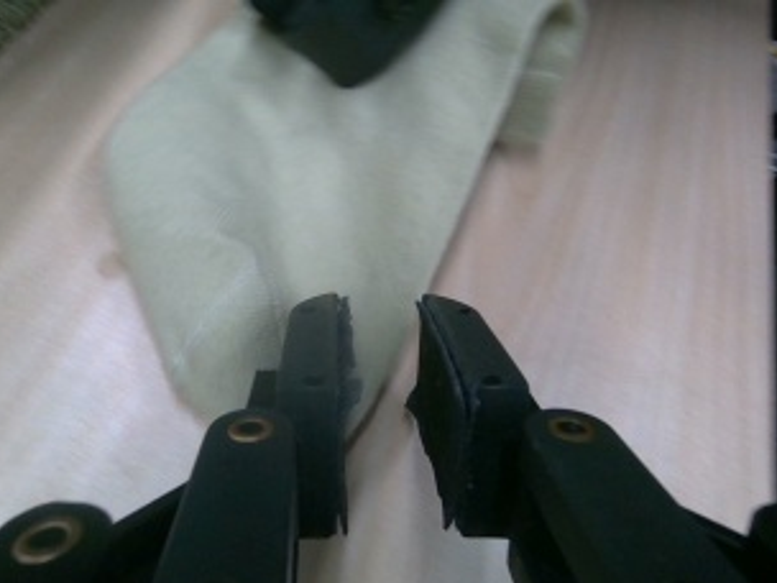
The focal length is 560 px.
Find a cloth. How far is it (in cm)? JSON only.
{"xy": [292, 180], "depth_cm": 11.5}
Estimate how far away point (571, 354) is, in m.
0.125
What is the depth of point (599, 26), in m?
0.176
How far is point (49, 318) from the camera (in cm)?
10.7
